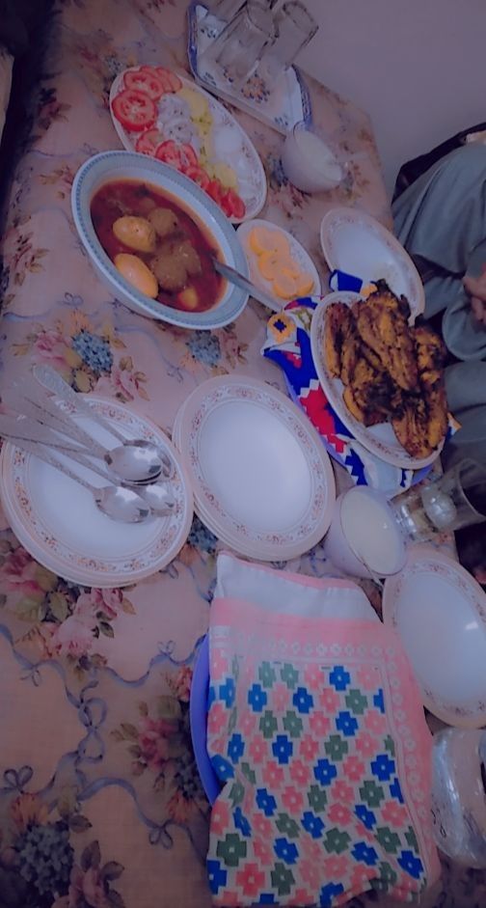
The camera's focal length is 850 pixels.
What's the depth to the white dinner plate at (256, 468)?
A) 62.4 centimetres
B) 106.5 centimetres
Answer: B) 106.5 centimetres
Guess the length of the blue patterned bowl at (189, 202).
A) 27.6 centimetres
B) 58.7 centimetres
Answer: A) 27.6 centimetres
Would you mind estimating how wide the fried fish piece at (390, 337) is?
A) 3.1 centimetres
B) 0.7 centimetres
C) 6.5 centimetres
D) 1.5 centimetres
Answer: C) 6.5 centimetres
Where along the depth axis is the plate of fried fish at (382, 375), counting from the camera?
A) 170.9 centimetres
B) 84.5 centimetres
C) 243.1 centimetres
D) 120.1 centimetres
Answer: D) 120.1 centimetres
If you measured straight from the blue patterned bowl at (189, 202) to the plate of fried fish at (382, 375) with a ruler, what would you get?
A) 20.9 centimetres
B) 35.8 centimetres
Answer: B) 35.8 centimetres
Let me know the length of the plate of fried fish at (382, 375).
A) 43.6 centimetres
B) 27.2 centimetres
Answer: B) 27.2 centimetres
